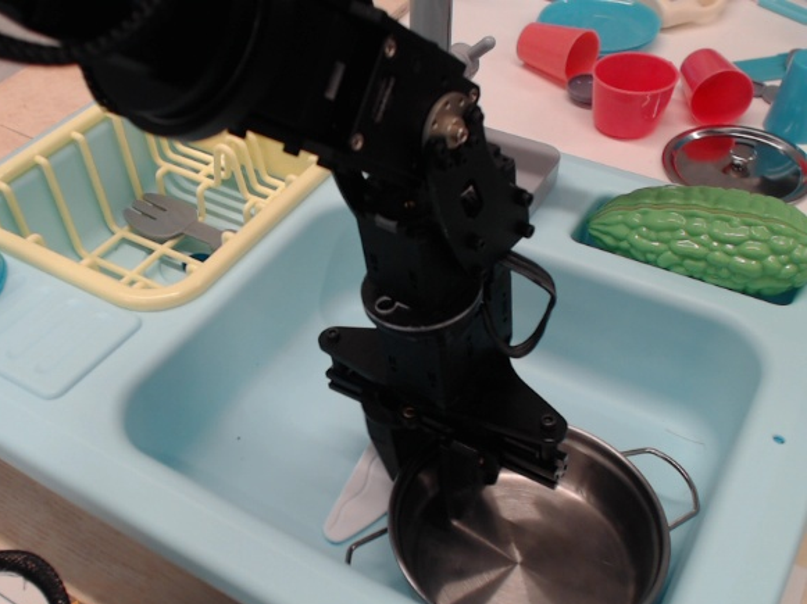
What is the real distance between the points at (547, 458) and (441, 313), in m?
0.071
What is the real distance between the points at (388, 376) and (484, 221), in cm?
8.0
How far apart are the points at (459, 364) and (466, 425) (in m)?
0.035
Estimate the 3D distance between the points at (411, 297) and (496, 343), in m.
0.058
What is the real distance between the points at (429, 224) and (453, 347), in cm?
5.1
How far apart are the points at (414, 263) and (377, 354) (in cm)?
7.5
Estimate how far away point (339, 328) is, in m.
0.333
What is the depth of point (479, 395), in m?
0.298
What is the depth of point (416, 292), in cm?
26.0
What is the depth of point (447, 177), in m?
0.223
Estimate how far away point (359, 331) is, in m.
0.330
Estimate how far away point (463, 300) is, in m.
0.268
